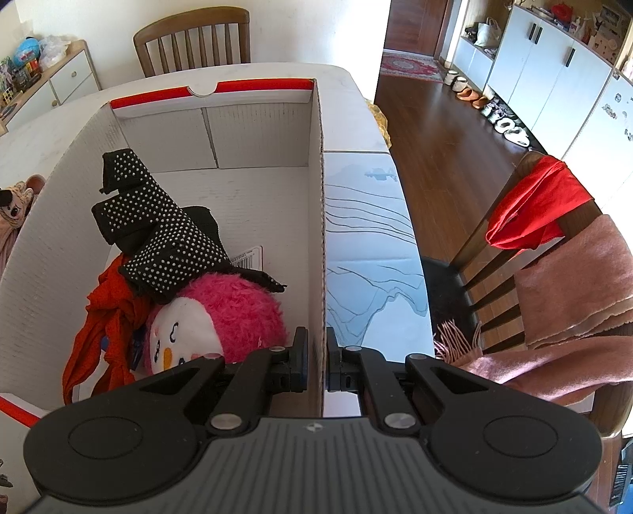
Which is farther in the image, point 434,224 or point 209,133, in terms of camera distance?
point 434,224

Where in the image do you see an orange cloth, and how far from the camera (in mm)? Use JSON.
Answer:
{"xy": [107, 312], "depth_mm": 150}

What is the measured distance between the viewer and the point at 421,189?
4.372 ft

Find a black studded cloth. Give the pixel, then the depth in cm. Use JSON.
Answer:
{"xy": [158, 233], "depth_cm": 15.7}

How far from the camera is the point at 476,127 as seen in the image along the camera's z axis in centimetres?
171.0

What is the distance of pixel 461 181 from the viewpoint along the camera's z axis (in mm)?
1389

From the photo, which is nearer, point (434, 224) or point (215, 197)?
point (215, 197)

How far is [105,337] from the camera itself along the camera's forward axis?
0.483 ft

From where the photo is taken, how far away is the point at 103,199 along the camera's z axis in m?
0.228

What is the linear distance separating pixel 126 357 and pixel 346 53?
1318mm

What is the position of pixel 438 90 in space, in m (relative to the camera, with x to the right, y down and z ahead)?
(1.003, -1.413, 1.946)

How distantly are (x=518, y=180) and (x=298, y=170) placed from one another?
0.370 meters

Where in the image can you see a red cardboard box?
(320, 221)

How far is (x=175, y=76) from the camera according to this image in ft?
1.442

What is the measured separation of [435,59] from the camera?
227.3 centimetres

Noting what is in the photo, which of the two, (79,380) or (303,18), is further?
(303,18)

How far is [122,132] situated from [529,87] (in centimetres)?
225.8

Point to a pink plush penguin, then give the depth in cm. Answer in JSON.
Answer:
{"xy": [213, 316], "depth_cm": 14.0}

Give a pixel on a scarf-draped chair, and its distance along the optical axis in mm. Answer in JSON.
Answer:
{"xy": [554, 284], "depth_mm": 334}

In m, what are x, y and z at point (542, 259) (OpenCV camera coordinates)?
(0.356, -0.008, 0.362)

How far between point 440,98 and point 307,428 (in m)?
2.444

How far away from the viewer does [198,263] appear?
0.164m
